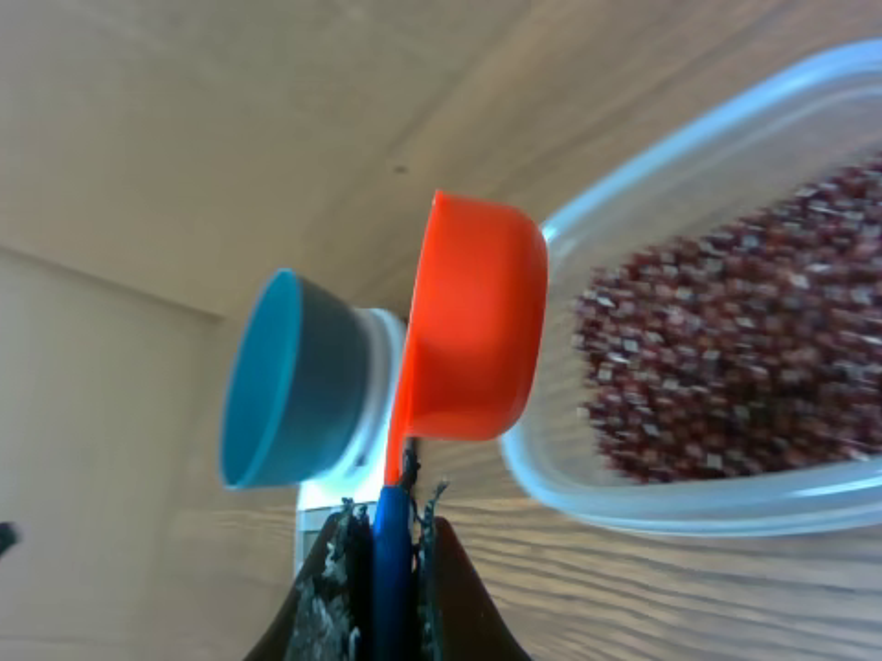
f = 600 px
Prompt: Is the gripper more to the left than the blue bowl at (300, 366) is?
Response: no

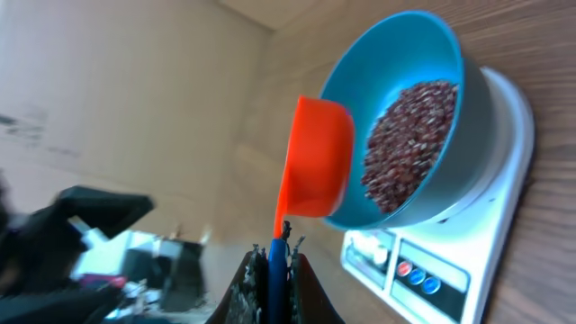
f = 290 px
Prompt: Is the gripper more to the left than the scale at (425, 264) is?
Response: yes

